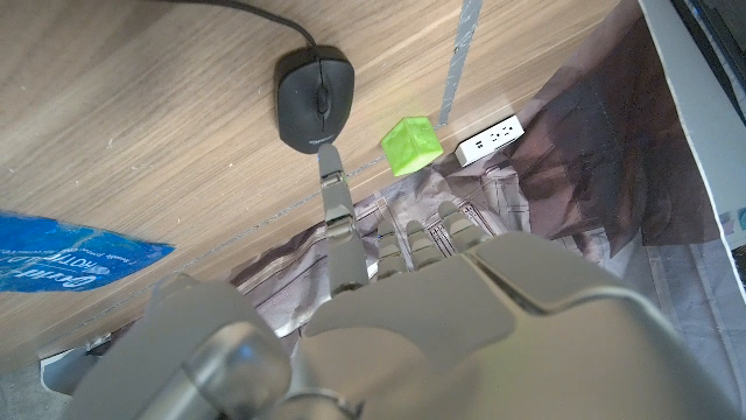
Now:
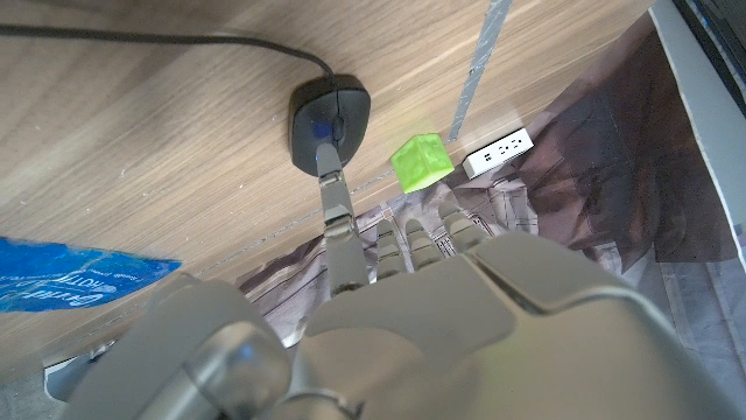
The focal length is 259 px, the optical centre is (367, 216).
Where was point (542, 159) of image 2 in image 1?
[533, 146]
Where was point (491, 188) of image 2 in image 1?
[483, 176]
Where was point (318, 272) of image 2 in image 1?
[313, 261]
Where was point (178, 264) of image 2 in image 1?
[172, 248]
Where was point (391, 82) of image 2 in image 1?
[375, 57]
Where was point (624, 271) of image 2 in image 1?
[612, 255]
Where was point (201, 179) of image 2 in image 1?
[189, 154]
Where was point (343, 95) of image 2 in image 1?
[326, 65]
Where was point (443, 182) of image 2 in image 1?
[436, 170]
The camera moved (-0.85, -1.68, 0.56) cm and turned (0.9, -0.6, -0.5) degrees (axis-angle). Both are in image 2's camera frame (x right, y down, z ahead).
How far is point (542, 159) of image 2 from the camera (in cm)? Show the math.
Same point in image 1: (533, 146)
Lens distortion: small
With the camera's turn undone = (533, 146) rotated by (-0.9, 0.6, 0.5) degrees = (537, 151)
Parallax in y = 151 - 159 = -8 px, too small to triangulate
Depth ≈ 65.0 cm
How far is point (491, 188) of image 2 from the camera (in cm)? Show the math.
Same point in image 1: (483, 176)
Lens distortion: small
With the camera's turn undone = (483, 176) rotated by (-0.9, 0.6, 0.5) degrees = (486, 181)
Parallax in y = 181 - 188 = -7 px, too small to triangulate
Depth ≈ 66.0 cm
